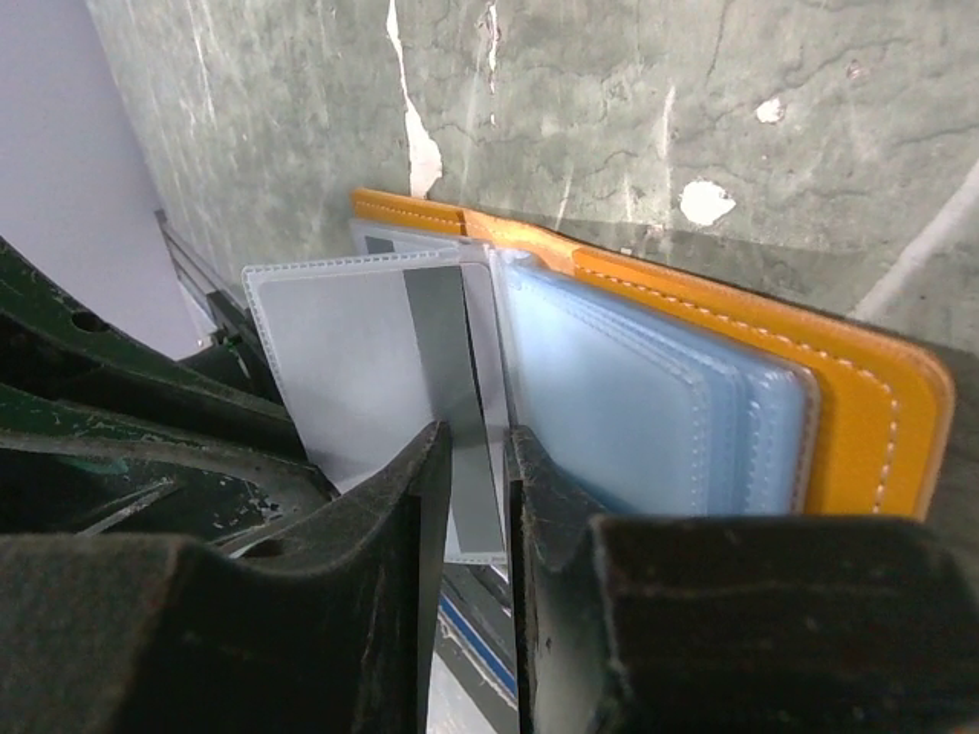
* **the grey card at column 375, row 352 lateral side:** Left.
